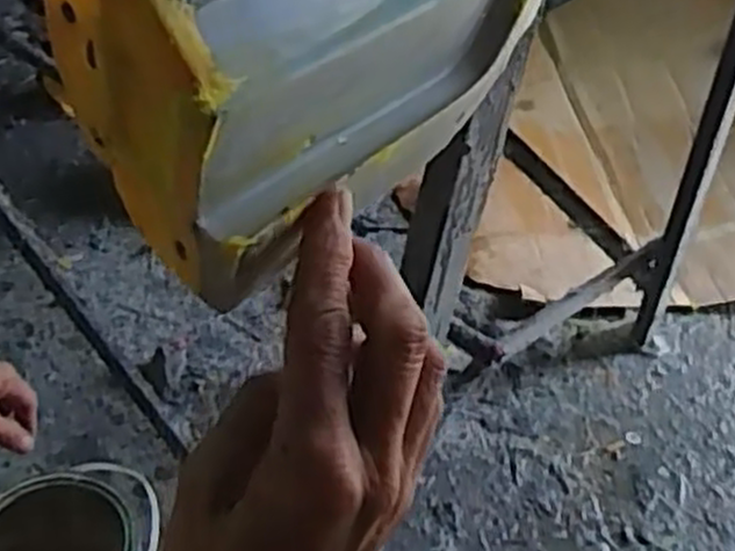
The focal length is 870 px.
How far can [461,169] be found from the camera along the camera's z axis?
53.7cm

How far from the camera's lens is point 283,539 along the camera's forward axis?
0.833 feet

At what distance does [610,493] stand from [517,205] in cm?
55.2

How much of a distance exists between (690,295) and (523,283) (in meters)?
0.271

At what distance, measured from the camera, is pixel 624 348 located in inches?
52.14

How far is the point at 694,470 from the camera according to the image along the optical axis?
1.180m

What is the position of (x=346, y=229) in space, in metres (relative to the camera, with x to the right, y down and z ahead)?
(-0.006, -0.014, 0.268)

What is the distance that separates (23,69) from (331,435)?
5.556 feet

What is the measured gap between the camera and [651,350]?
132.7cm

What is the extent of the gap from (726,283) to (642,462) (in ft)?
1.300

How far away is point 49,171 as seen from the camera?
1.534 meters

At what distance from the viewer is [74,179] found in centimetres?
151.6

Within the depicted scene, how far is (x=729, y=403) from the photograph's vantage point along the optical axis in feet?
4.171

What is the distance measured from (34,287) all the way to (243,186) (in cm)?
114.1

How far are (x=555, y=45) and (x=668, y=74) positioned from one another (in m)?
0.244

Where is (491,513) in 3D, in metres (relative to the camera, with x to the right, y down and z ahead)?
(0.156, 0.298, 1.105)

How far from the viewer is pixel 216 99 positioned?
226mm

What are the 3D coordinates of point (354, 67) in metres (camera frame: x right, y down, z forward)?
(-0.004, -0.066, 0.274)
